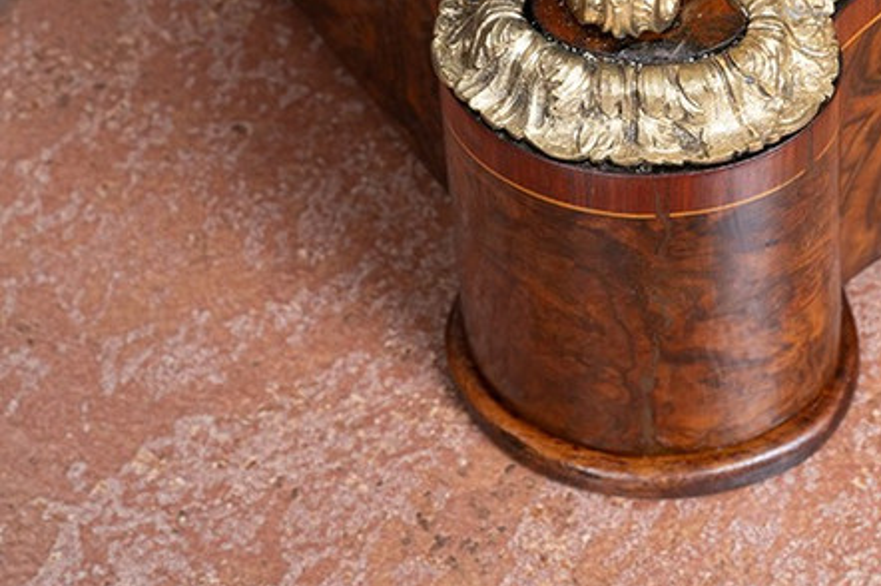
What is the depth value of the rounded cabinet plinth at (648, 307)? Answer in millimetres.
Approx. 1024 mm.

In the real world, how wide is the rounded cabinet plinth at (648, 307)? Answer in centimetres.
Approx. 10.0 cm.

